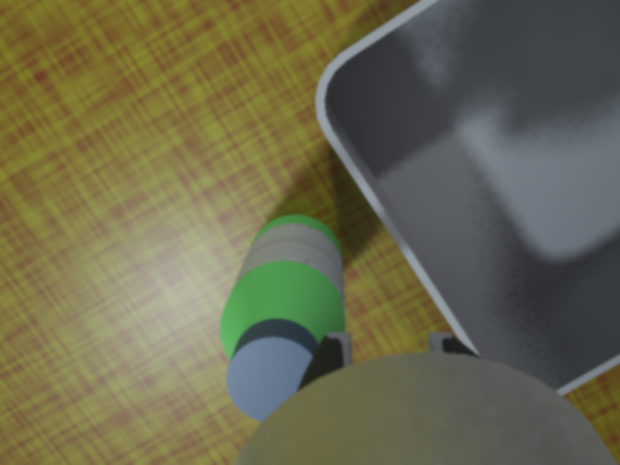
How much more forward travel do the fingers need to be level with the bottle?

14 mm

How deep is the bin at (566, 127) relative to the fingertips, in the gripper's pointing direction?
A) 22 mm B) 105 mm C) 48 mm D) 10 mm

B

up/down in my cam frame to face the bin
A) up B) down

A

